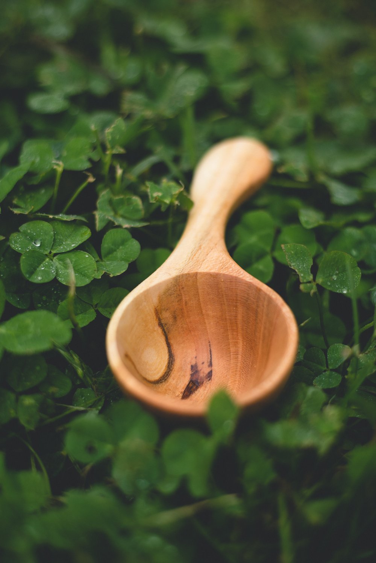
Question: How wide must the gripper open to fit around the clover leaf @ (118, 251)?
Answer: approx. 12 millimetres

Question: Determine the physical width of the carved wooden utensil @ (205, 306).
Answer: approx. 48 millimetres

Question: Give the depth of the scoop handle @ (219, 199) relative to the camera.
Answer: approx. 179 millimetres

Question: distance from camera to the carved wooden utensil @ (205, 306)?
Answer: approx. 155 millimetres

